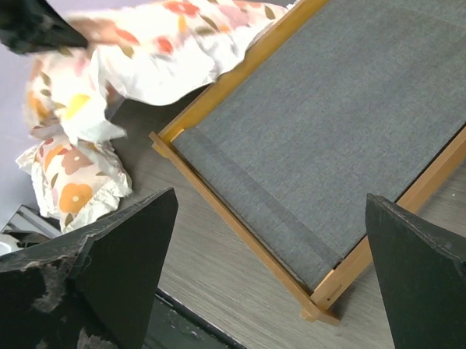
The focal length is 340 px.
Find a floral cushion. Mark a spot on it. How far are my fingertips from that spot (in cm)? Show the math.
Where the fingertips would meet: pixel (268, 201), depth ≈ 14.9 cm
Floral cushion: pixel (79, 193), depth ≈ 60.9 cm
Forward = object depth − fingertip depth = 60.9 − 14.9 = 46.0 cm
Right of the fingertips ≈ -35.3 cm
Down from the fingertips ≈ 3.8 cm
Distance = √(forward² + right² + down²) = √(46.0² + (-35.3)² + 3.8²) = 58.1 cm
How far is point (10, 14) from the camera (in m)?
0.411
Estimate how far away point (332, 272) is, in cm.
36.8
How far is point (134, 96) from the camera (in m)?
0.483
